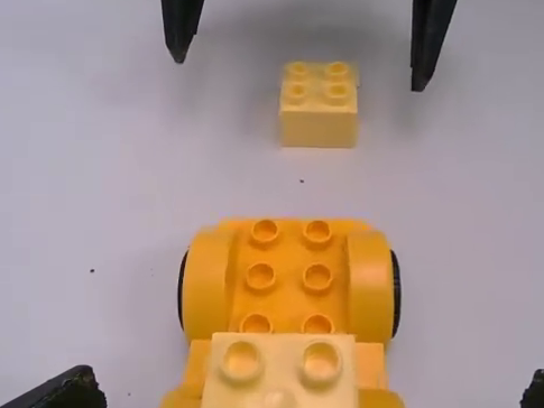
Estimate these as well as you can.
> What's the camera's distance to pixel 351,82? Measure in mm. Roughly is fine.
188 mm.
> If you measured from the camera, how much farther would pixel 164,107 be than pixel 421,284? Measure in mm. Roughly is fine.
73 mm.
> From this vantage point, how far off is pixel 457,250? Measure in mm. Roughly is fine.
154 mm.
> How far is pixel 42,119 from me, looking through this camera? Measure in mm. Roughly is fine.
216 mm.
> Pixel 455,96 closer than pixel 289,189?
No.
